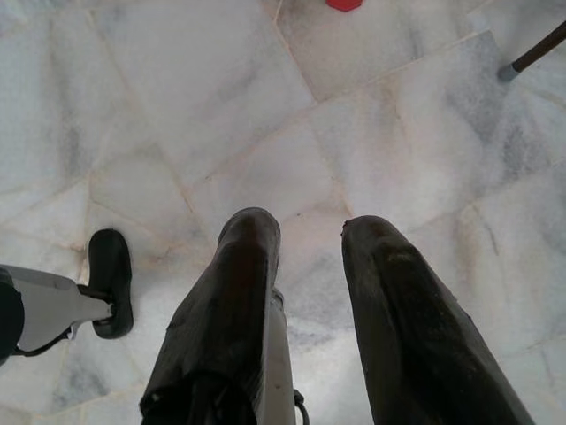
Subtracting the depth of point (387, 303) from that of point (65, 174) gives 0.582 m.
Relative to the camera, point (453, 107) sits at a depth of 0.642 m.
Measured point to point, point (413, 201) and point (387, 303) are 0.622 m apart.
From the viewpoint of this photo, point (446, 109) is 0.642 m away.
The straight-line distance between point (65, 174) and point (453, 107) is 0.713 m.
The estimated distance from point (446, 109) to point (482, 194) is 0.168 m.
